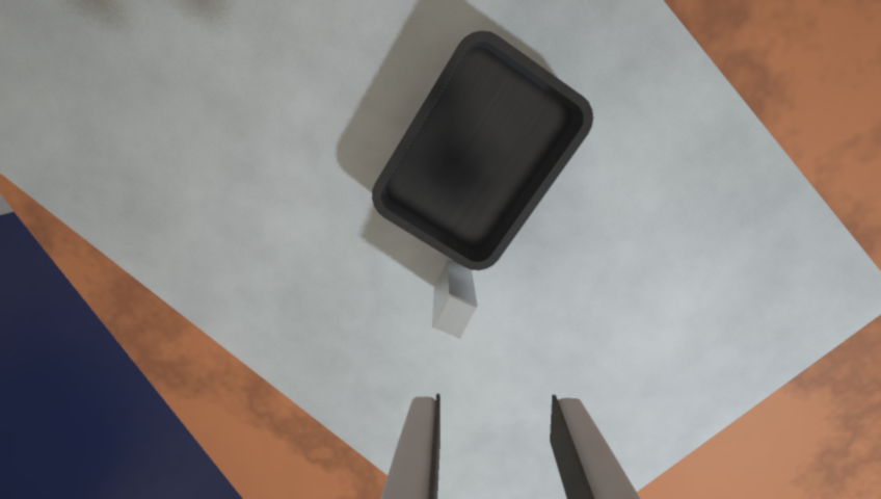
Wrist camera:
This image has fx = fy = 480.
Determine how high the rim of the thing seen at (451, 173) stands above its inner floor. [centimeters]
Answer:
~2.1 cm.
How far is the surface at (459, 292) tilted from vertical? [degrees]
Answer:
~1°.
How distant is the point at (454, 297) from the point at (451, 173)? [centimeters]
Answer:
~6.8 cm.
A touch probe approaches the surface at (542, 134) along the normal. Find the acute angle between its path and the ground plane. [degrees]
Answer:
~90°.
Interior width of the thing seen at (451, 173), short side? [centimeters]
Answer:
~6.2 cm.
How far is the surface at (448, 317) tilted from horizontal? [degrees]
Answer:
~0°.
